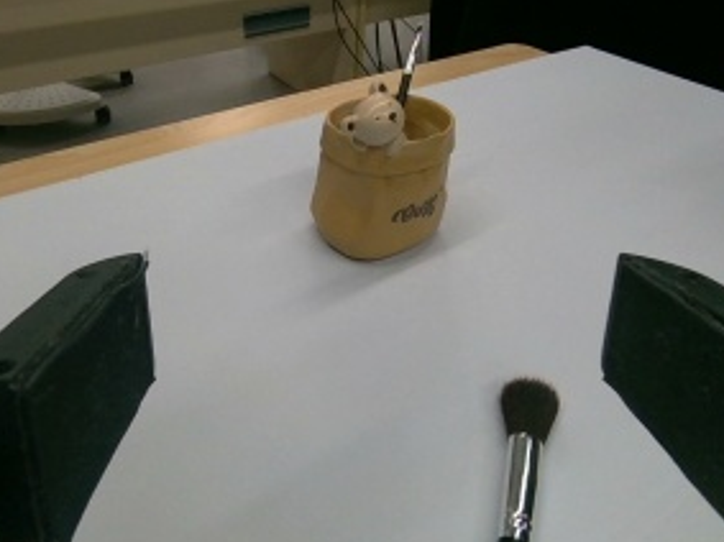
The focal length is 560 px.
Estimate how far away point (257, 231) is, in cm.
36.5
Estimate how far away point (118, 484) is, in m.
0.226
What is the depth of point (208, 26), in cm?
148.9
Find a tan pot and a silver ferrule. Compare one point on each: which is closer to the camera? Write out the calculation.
Tan pot: at (382, 193), depth ≈ 31.0 cm
Silver ferrule: at (525, 448), depth ≈ 22.7 cm
Compare the depths: 22.7 < 31.0
Closer: silver ferrule
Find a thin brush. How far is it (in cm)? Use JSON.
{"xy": [528, 397], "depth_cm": 24.4}
